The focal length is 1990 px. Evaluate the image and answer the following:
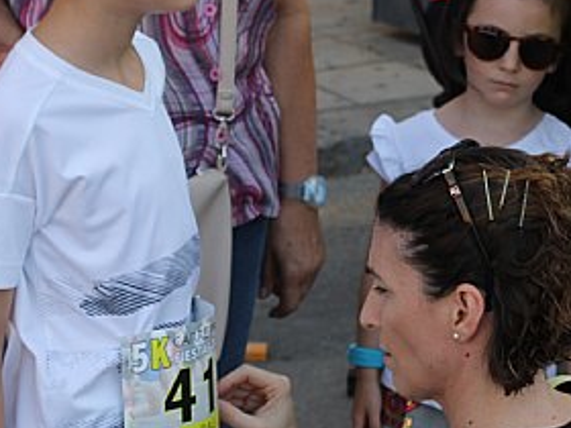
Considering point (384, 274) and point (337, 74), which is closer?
point (384, 274)

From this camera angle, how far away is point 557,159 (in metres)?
2.57

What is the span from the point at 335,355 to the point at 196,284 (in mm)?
2496

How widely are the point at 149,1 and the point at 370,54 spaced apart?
522 centimetres

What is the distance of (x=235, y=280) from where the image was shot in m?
3.25

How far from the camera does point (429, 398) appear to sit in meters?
2.56

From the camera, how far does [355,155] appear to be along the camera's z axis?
6.77 meters

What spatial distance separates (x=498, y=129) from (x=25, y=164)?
1.59 meters

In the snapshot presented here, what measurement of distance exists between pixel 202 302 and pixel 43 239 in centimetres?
34

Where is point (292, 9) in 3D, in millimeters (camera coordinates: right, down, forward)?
(12, -346, 3356)

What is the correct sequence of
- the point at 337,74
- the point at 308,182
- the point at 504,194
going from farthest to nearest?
the point at 337,74
the point at 308,182
the point at 504,194

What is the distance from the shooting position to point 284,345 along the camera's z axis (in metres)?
5.39

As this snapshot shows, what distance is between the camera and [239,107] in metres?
3.20

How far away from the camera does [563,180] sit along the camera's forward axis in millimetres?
2475

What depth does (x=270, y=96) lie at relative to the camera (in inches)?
130

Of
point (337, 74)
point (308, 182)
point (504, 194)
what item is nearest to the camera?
point (504, 194)

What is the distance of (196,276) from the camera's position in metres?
2.75

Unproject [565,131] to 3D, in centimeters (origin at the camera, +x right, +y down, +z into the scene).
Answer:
(55, -16, 390)

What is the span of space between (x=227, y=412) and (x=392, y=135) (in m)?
1.18

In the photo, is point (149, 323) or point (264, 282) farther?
point (264, 282)

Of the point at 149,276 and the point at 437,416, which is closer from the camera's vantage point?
the point at 149,276

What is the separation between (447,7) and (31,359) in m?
1.80

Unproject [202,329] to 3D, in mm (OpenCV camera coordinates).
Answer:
(-112, 156, 2703)
